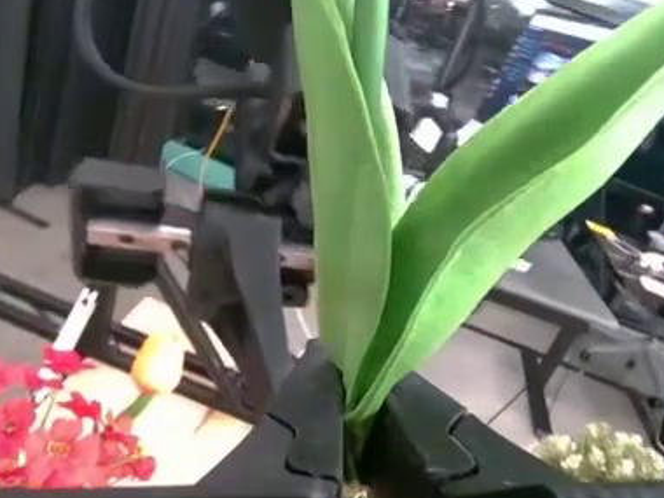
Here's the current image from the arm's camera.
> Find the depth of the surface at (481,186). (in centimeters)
8.9 centimeters
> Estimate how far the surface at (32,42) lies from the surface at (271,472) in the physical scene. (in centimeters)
285.1 centimeters
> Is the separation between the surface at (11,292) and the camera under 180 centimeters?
yes
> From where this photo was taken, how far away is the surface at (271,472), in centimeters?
5.9 centimeters
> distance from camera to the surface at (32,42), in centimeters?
242.0 centimeters
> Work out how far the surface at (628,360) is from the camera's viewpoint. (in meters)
3.287 meters
